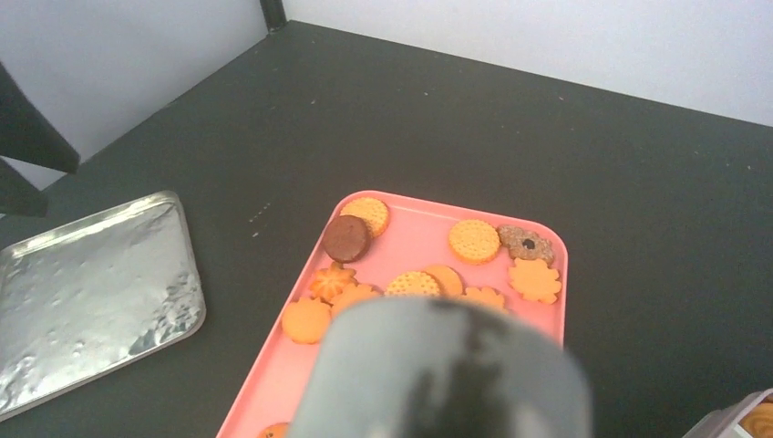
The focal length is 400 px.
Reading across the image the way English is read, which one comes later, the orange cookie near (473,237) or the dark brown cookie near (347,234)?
The orange cookie
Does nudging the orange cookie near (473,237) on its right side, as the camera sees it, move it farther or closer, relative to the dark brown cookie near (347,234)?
Closer
